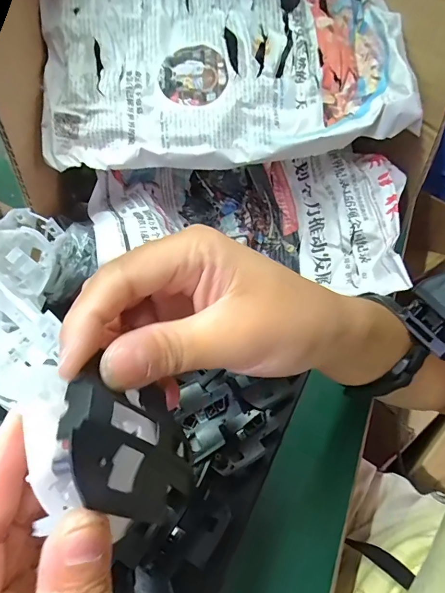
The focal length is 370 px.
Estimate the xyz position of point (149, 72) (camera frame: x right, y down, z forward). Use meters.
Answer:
(-0.071, -0.218, 0.360)

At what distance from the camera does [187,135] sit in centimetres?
34.8

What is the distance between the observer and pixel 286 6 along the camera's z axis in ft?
1.241

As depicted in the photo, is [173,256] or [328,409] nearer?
[173,256]

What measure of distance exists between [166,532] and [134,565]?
28mm

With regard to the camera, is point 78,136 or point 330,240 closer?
point 78,136

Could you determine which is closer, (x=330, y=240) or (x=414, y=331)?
(x=414, y=331)

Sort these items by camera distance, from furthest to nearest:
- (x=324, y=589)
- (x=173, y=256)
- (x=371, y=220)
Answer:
(x=371, y=220)
(x=324, y=589)
(x=173, y=256)

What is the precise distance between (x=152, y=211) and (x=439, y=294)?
256 millimetres

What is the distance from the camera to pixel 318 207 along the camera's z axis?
41.9 cm

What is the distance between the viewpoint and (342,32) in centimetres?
38.4

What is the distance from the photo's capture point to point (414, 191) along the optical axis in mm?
423

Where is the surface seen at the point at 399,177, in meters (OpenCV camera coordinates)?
(0.184, -0.125, 0.397)

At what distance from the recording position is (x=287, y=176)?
43.2 centimetres

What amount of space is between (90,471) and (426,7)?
525 millimetres

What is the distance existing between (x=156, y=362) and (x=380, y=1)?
1.519ft

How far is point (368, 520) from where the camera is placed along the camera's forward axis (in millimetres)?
392

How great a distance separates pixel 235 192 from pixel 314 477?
1.058ft

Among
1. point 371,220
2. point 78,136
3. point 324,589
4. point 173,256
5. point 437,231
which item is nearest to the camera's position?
point 173,256

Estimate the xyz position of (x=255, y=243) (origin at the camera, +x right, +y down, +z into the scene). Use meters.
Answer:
(0.037, -0.060, 0.425)

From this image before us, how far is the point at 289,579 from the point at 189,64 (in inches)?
17.43

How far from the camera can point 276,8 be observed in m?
0.373

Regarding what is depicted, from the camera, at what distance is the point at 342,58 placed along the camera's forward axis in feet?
1.241
